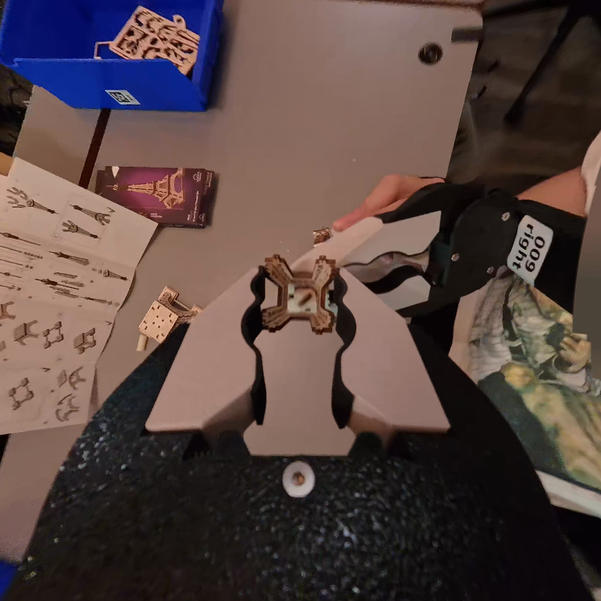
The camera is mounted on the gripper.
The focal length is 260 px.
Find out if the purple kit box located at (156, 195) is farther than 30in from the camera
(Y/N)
N

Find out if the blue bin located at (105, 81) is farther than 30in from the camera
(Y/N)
N

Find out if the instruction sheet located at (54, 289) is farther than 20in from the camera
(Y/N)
N

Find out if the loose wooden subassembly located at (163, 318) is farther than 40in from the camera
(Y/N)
N

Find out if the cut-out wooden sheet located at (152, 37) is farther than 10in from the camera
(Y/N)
Y

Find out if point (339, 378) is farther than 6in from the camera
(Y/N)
N

